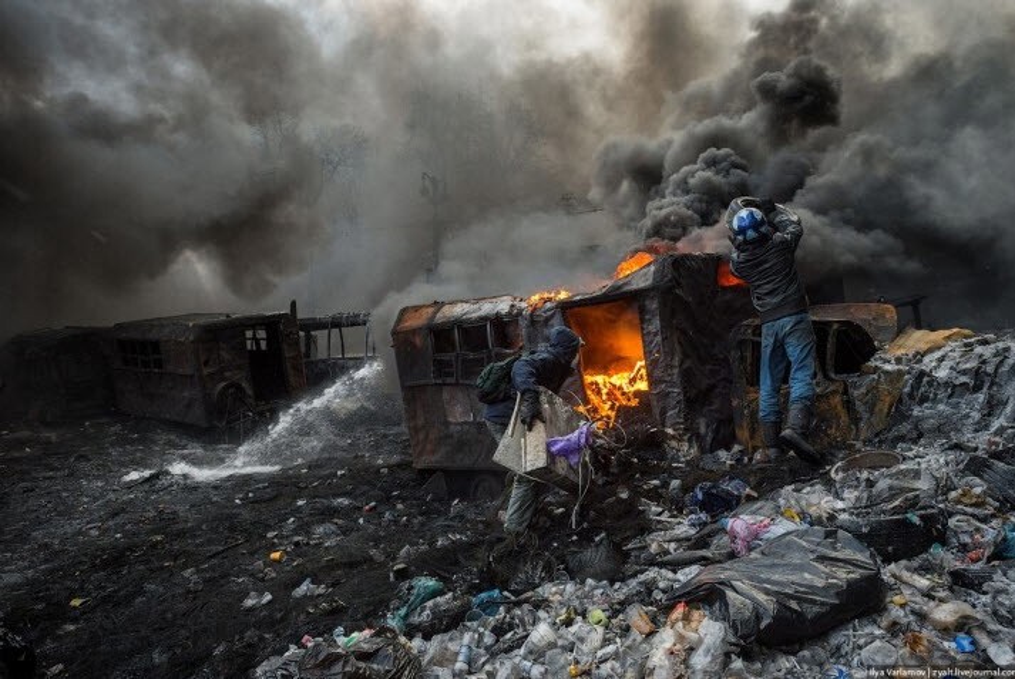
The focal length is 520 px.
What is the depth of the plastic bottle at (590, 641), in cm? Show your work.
Edges: (587, 623), (587, 663)
Actual size: about 21.1 cm
Size in pixels = 663 - 623 = 40 px
Distance from the camera = focal length * actual size / size in pixels = 520 * 21.1 / 40 = 274.3 cm
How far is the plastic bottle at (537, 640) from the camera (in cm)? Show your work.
Edges: (522, 653), (555, 631)
Actual size: about 22.3 cm
Size in pixels = sqrt((555 - 522)^2 + (653 - 631)^2) = 40 px
Distance from the camera = focal length * actual size / size in pixels = 520 * 22.3 / 40 = 289.9 cm
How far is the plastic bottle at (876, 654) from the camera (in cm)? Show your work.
Edges: (859, 653), (898, 653)
Actual size: about 15.9 cm
Size in pixels = 898 - 859 = 39 px
Distance from the camera = focal length * actual size / size in pixels = 520 * 15.9 / 39 = 212.0 cm
